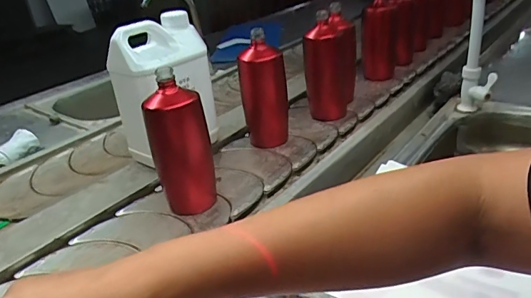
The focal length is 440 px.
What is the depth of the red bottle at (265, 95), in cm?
81.8
